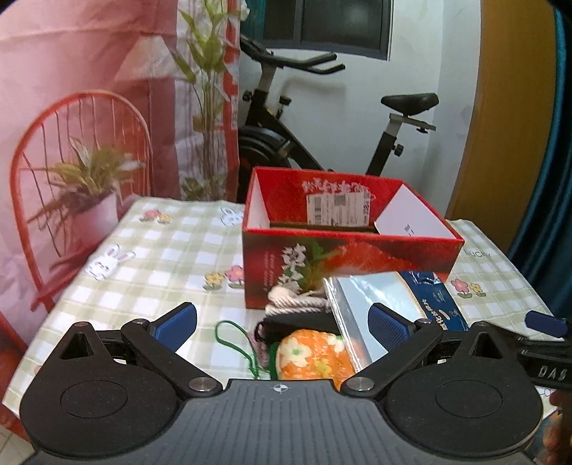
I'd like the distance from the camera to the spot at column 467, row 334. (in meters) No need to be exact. around 0.07 meters
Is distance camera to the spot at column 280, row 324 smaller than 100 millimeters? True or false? false
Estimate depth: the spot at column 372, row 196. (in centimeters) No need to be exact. around 51 centimeters
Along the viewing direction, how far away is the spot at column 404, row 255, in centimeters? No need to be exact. around 32 centimeters
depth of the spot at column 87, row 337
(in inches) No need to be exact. around 3 inches
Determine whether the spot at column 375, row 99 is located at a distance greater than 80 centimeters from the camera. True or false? true
